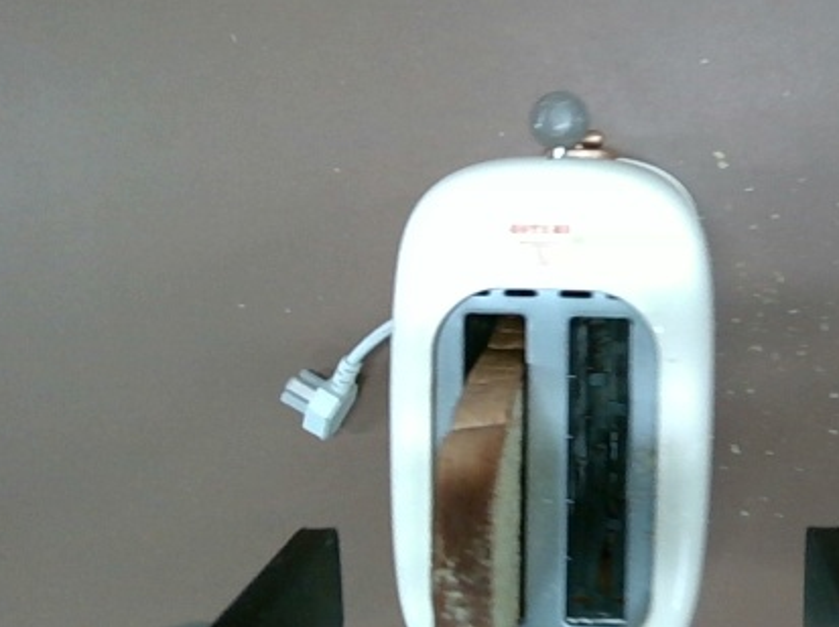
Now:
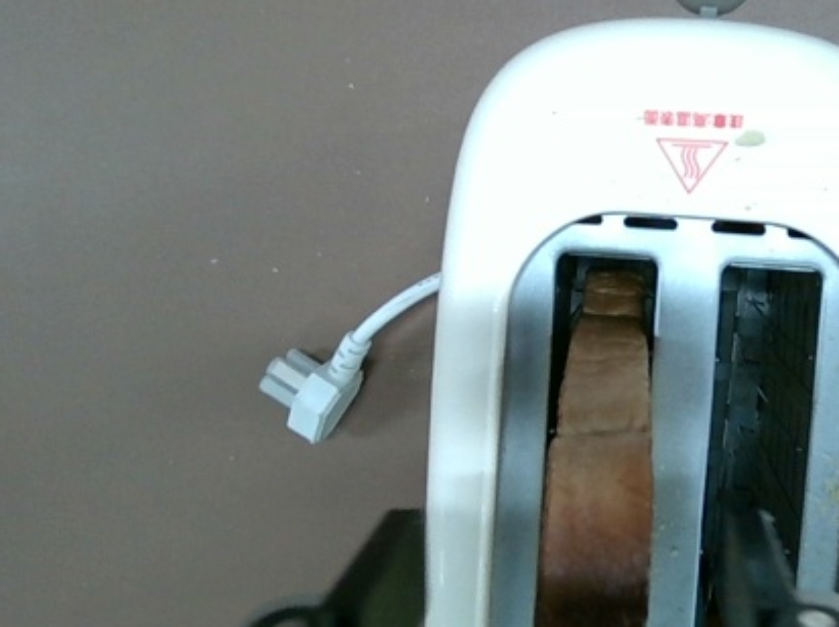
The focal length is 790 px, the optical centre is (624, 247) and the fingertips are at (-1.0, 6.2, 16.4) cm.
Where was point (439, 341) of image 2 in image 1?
[393, 371]
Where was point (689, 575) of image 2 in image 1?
[559, 514]
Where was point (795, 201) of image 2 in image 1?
[607, 277]
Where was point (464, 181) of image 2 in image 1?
[402, 270]
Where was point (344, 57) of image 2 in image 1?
[330, 149]
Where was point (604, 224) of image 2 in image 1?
[491, 295]
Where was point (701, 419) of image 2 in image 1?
[561, 414]
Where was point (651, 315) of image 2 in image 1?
[524, 350]
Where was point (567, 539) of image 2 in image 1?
[446, 485]
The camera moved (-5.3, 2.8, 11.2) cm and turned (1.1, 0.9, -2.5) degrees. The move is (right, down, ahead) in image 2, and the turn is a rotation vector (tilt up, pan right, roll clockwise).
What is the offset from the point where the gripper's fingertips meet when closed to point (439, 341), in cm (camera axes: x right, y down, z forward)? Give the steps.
In image 1: (393, 371)
Lens distortion: small
Without the rotation = (393, 371) rotated by (-1.1, -0.9, 2.5) degrees = (373, 377)
Disparity in x = 373 - 439 = -66 px
Pixels from centre = 373 - 624 = -251 px
Depth = (focal length · move right - pixels from centre · move ahead) / disparity = (790 · (-5.3) - (-251) · 11.2) / (-66) = (-4187 - (-2811.2)) / (-66) = -1375.8 / (-66) = 20.8 cm
Right of the camera = (x - centre x) · depth / focal length = (439 - 624) · 20.8 / 790 = -4.9 cm
Down from the camera = (y - centre y) · depth / focal length = (341 - 247) · 20.8 / 790 = 2.5 cm
From the fingertips = (right, down, depth) - fingertips = (-4.9, 2.5, 20.8) - (-1.0, 6.2, 16.4) = (-3.9, -3.7, 4.4) cm
Between the fingers? no
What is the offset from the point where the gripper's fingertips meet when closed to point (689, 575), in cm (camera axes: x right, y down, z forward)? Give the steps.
In image 1: (559, 514)
Lens distortion: small
Without the rotation = (559, 514) rotated by (-1.1, -0.9, 2.5) degrees = (534, 528)
Disparity in x = 534 - 689 = -155 px
Pixels from centre = 534 - 624 = -90 px
Depth = (focal length · move right - pixels from centre · move ahead) / disparity = (790 · (-5.3) - (-90) · 11.2) / (-155) = (-4187 - (-1008)) / (-155) = -3179 / (-155) = 20.5 cm
Right of the camera = (x - centre x) · depth / focal length = (689 - 624) · 20.5 / 790 = 1.7 cm
Down from the camera = (y - centre y) · depth / focal length = (575 - 247) · 20.5 / 790 = 8.5 cm
From the fingertips = (right, down, depth) - fingertips = (1.7, 8.5, 20.5) - (-1.0, 6.2, 16.4) = (2.7, 2.3, 4.1) cm
Between the fingers? no
